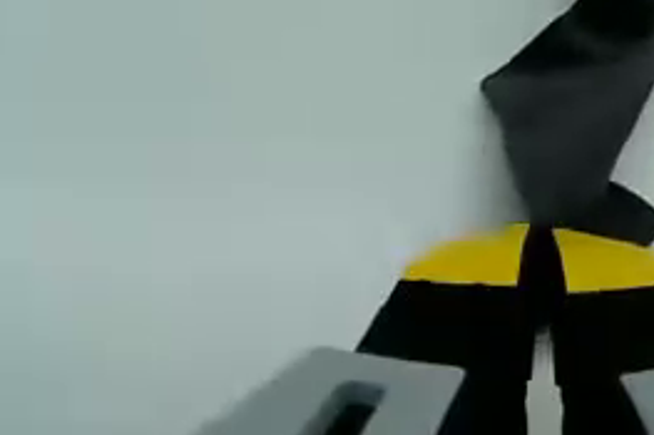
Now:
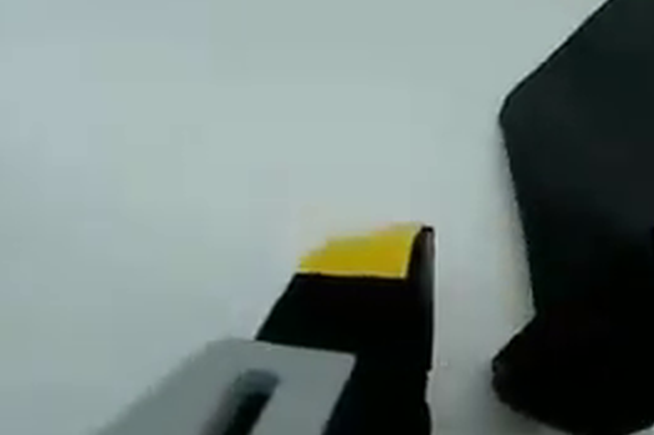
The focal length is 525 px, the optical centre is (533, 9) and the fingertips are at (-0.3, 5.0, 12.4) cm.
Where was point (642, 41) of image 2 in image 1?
[529, 105]
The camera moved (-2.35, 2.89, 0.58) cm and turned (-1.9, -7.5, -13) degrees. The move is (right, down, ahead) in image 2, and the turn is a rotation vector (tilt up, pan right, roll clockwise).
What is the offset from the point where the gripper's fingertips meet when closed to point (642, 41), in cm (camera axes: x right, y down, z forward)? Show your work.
Match in image 1: (529, 105)
Lens distortion: small
Corrected for the turn = (529, 105) rotated by (1.9, 7.5, 13) degrees = (578, 92)
Parallax in x = 578 - 642 = -64 px
Pixels from centre = 578 - 533 = 45 px
Depth = (focal length * move right - pixels from centre * move ahead) / parallax = (525 * (-2.35) - 45 * 0.58) / (-64) = (-1233.75 - 26.1) / (-64) = -1259.85 / (-64) = 19.7 cm
Right of the camera = (x - centre x) * depth / focal length = (642 - 533) * 19.7 / 525 = 4.1 cm
Down from the camera = (y - centre y) * depth / focal length = (41 - 9) * 19.7 / 525 = 1.2 cm
Offset = (right, down, depth) - fingertips = (4.1, 1.2, 19.7) - (-0.3, 5.0, 12.4) = (4.4, -3.8, 7.3) cm
Between the fingers? no
